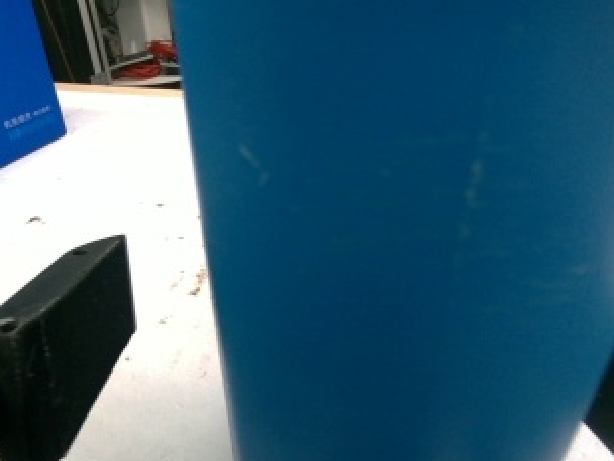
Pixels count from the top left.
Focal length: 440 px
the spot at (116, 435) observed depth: 5.6 in
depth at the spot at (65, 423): 2.7 in
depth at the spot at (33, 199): 11.0 in
